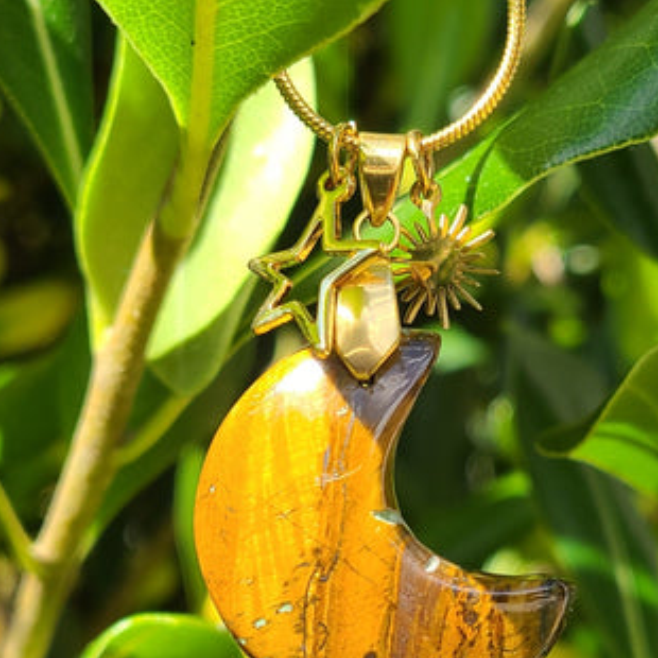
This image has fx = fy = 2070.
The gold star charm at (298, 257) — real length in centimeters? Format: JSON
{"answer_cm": 1.4}
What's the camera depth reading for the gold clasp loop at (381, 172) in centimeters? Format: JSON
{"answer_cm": 16.2}
